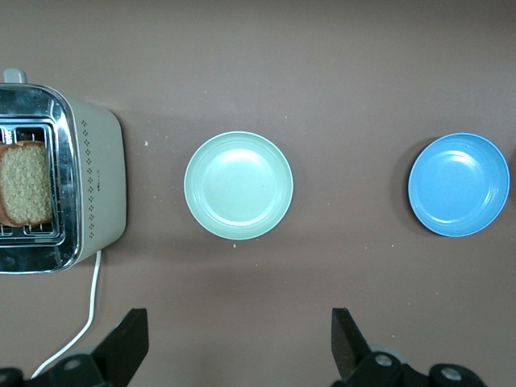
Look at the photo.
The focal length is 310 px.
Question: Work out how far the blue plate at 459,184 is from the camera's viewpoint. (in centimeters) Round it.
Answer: The blue plate at 459,184 sits about 61 cm away.

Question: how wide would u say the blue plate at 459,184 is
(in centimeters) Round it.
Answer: Roughly 20 cm.

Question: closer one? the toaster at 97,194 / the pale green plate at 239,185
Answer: The toaster is in front.

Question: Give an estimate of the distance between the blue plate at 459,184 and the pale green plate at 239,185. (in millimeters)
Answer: Roughly 428 mm in a straight line.

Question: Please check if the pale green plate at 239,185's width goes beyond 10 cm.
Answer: Yes

